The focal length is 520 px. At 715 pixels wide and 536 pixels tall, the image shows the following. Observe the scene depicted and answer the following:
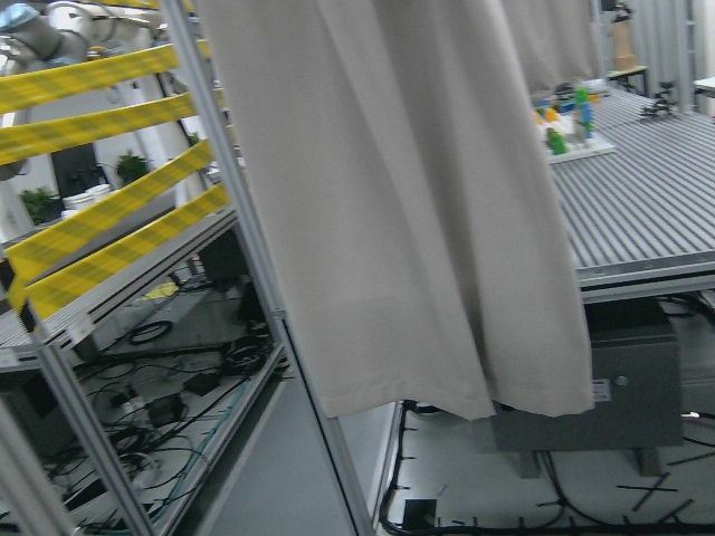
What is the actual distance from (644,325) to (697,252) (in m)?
0.38

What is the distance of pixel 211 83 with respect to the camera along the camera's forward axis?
925mm

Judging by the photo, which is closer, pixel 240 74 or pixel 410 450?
pixel 240 74

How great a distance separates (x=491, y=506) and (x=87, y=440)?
1.05 metres

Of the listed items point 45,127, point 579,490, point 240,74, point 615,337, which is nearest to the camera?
point 240,74

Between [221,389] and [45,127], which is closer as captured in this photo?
[45,127]

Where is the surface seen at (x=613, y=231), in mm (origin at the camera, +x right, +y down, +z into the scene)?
(497, -75, 1005)

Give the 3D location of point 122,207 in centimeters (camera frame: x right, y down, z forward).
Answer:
(-74.6, -20.0, 164.4)

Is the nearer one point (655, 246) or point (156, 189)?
point (655, 246)

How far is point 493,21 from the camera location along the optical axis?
0.72 meters

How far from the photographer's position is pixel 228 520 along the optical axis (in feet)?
5.29

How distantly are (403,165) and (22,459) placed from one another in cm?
62.0

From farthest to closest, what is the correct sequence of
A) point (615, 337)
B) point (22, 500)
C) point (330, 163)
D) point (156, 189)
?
point (156, 189), point (615, 337), point (330, 163), point (22, 500)

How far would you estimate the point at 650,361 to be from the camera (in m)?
1.14

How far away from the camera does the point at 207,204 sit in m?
2.13

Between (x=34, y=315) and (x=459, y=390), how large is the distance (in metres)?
1.02

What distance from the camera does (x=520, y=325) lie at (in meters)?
0.88

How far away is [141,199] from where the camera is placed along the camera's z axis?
1.73 m

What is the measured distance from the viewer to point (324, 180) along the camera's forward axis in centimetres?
96.1

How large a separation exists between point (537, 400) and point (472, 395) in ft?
0.38

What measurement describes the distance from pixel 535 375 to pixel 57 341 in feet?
3.71

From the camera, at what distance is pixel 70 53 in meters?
1.69

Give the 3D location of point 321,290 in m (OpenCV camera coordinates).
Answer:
(-0.072, 0.041, 1.018)
